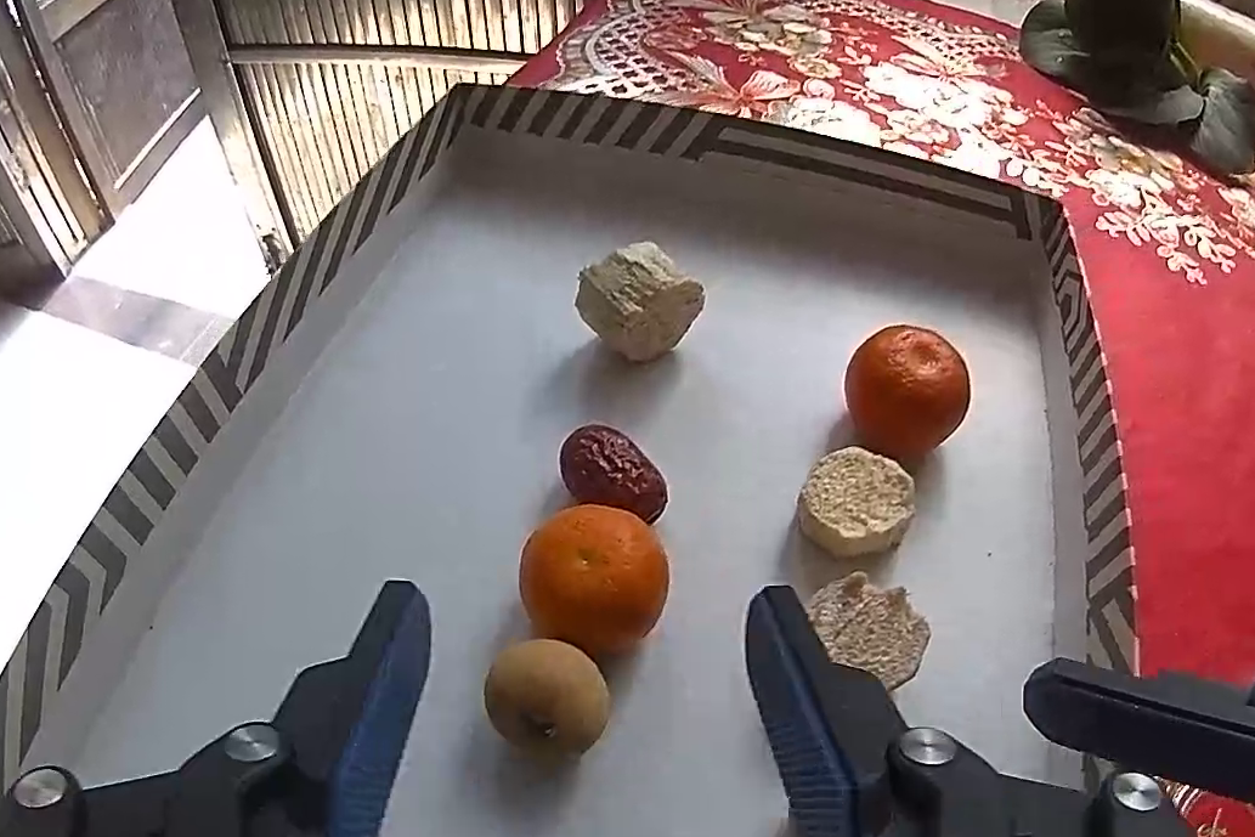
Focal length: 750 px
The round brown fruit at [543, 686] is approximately 24 mm in width.
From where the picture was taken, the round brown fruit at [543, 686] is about 134 mm away.
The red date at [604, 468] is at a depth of 172 mm.
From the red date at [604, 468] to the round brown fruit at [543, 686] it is 56 mm.
